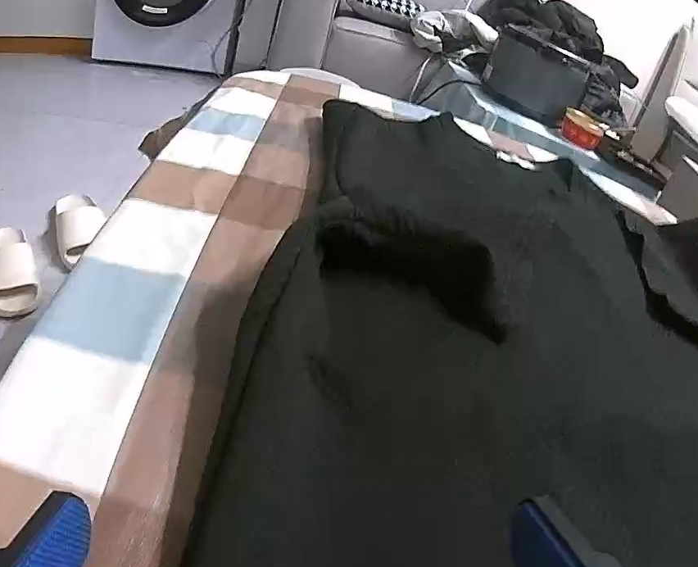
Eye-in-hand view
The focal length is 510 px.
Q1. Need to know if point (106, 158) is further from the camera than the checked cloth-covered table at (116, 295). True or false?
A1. True

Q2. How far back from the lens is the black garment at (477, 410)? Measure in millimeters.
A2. 241 millimeters

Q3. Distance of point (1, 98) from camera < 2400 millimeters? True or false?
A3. True

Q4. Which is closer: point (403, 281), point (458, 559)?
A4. Point (458, 559)

